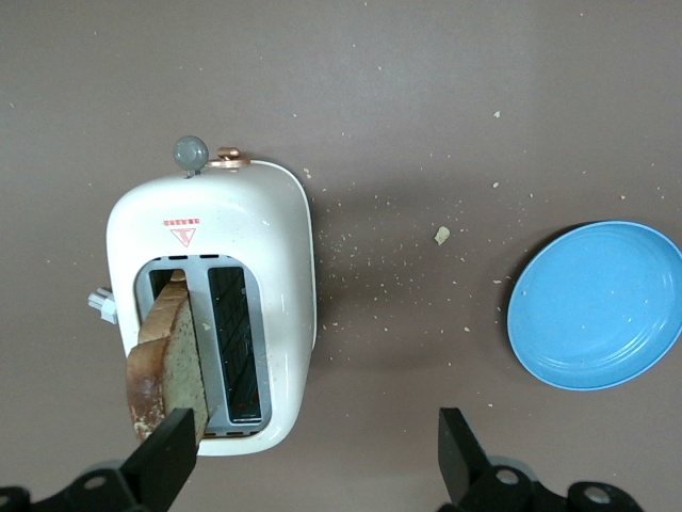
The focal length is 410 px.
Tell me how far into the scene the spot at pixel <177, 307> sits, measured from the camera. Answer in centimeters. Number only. 27
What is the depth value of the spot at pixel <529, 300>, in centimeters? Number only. 46
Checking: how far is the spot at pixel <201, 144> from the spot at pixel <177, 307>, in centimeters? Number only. 11
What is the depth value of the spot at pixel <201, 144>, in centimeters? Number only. 28
